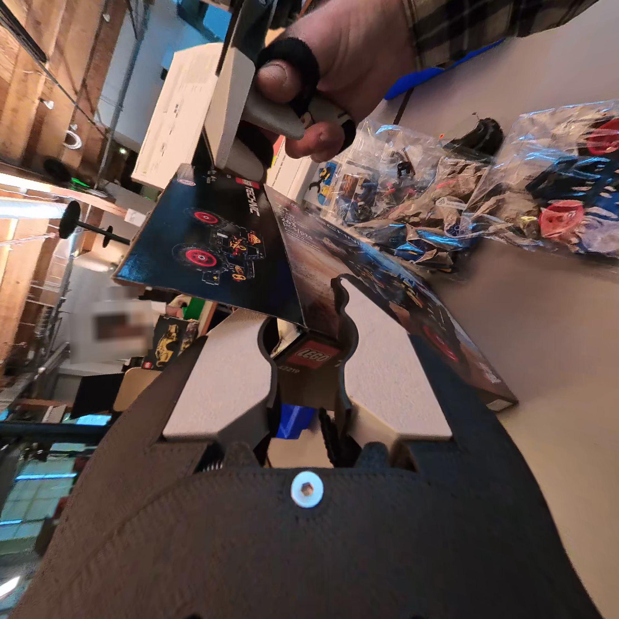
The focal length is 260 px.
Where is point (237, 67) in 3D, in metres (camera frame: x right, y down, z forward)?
(-0.039, -0.132, 0.142)

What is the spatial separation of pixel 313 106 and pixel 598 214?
260mm

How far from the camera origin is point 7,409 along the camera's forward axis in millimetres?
4897

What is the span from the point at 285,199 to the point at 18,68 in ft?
20.136

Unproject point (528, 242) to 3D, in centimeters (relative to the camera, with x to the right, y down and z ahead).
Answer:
(22.9, -6.9, 27.1)

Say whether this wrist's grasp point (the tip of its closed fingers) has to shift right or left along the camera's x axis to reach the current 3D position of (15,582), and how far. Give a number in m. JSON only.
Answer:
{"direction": "left", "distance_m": 5.152}

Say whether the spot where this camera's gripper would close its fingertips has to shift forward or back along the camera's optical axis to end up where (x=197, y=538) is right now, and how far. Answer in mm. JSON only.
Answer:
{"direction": "back", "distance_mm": 109}

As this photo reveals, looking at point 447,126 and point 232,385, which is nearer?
point 232,385

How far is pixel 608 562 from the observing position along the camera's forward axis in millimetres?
184

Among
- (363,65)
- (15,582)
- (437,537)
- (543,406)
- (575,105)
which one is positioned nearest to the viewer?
(437,537)

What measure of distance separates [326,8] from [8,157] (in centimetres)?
602.9

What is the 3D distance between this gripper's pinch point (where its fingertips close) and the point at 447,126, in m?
0.464

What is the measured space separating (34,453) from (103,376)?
1.917 feet

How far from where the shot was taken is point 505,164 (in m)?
0.297

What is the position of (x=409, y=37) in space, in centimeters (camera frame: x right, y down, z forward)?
(7.3, -19.6, 18.8)

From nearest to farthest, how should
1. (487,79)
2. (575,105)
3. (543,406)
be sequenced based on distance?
(543,406) < (575,105) < (487,79)

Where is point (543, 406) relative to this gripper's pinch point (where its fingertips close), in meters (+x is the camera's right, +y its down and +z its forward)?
(0.212, 0.104, 0.084)

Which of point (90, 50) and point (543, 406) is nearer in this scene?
point (543, 406)

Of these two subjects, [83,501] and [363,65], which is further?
[363,65]

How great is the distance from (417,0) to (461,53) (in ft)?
0.182

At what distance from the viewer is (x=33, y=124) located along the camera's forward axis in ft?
13.984

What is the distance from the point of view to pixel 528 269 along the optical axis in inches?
10.89

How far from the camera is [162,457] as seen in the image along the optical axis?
0.058 metres

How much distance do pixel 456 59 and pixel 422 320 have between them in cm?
20.8

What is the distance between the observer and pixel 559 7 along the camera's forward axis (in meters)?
0.170

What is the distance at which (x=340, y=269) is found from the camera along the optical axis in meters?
0.183

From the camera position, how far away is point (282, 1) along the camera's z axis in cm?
19.9
